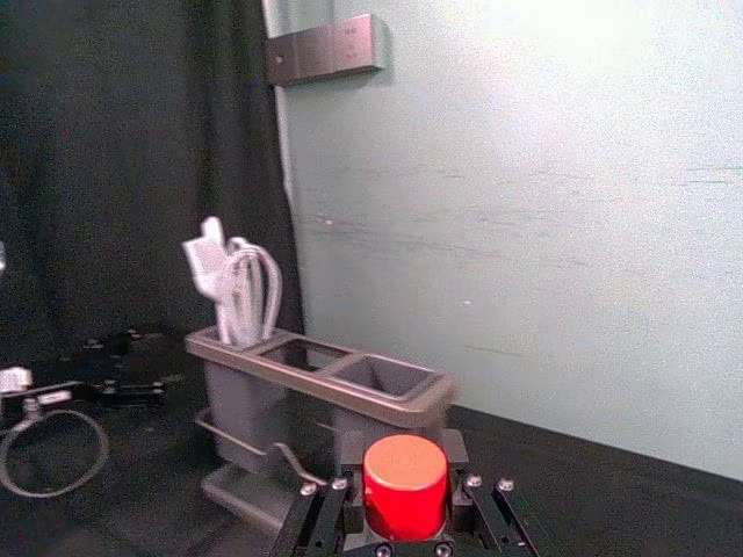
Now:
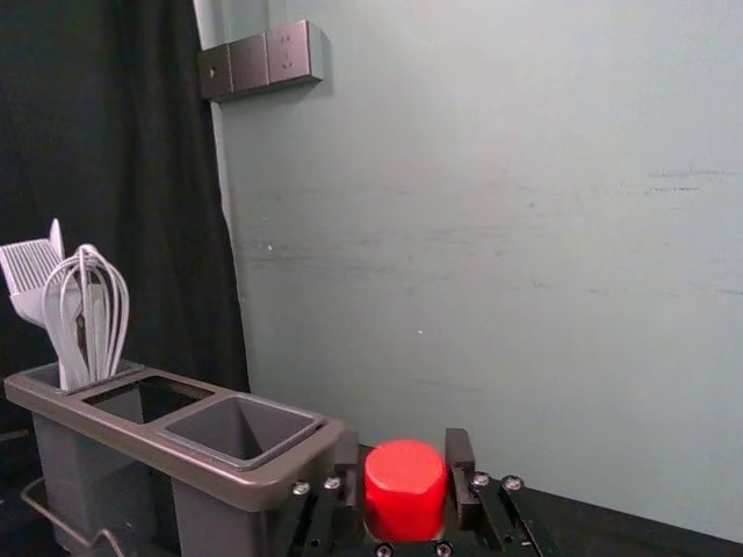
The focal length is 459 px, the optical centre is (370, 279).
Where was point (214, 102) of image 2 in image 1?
[278, 86]
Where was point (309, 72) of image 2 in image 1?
[372, 62]
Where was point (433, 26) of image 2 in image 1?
[491, 22]
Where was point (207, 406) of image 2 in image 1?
[352, 361]
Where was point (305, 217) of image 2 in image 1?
[363, 195]
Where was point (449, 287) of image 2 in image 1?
[495, 262]
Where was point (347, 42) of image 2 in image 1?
[408, 34]
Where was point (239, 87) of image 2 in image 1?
[305, 74]
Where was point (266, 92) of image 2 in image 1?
[330, 78]
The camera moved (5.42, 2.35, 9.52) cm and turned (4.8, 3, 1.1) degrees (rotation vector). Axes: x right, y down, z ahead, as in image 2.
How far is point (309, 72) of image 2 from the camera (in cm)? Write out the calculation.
Match in image 1: (372, 62)
Lens distortion: small
Without the rotation = (372, 62) rotated by (-4.8, -3, -1.1) degrees = (345, 107)
Parallax in x = 345 - 309 = 36 px
Pixels from centre = 345 - 370 = -25 px
Depth = (focal length * move right - pixels from centre * move ahead) / parallax = (459 * 5.42 - (-25) * 9.52) / 36 = (2487.78 - (-238)) / 36 = 2725.78 / 36 = 75.7 cm
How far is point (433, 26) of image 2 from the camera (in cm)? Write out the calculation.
Match in image 1: (491, 22)
Lens distortion: small
Without the rotation = (491, 22) rotated by (-4.8, -3, -1.1) degrees = (457, 71)
Parallax in y = 71 - 26 = 45 px
Pixels from centre = 71 - 279 = -208 px
Depth = (focal length * move down - pixels from centre * move ahead) / parallax = (459 * 2.35 - (-208) * 9.52) / 45 = (1078.65 - (-1980.16)) / 45 = 3058.81 / 45 = 68.0 cm
